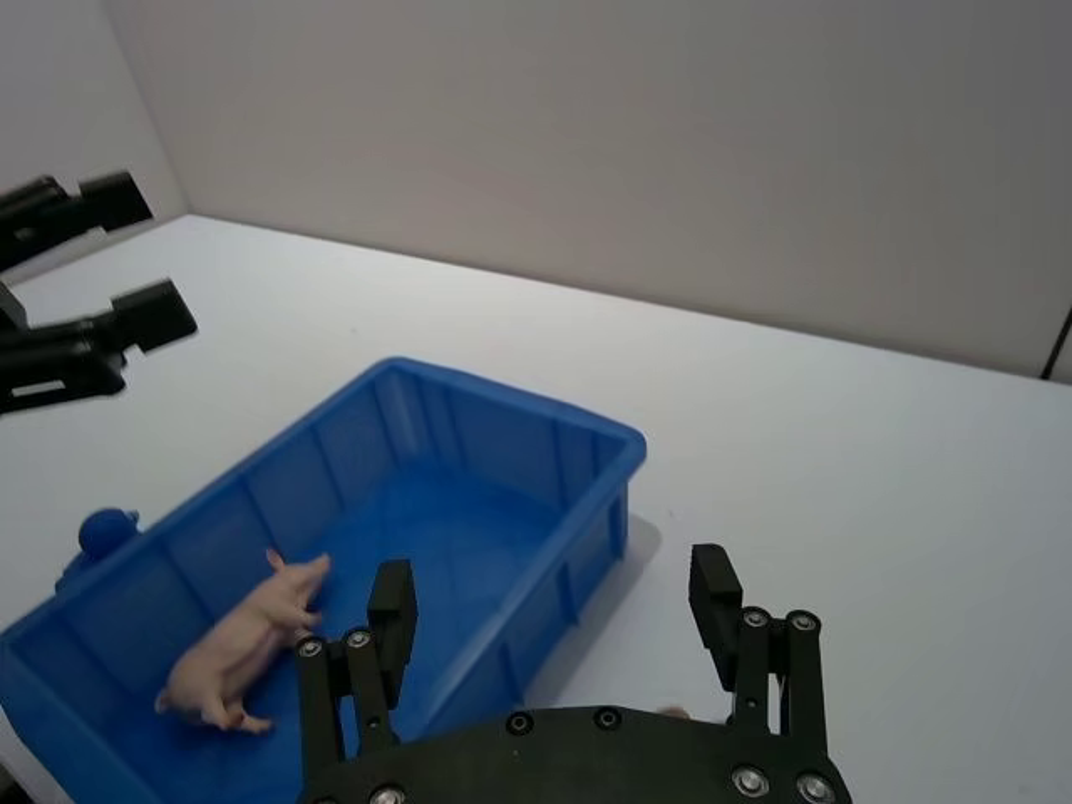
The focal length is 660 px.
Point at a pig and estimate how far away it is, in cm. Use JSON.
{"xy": [213, 674], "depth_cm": 28.4}
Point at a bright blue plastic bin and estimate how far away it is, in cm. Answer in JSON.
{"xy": [474, 478], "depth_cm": 40.7}
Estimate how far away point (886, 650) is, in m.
0.294
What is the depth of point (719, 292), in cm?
53.5
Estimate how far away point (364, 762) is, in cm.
10.6
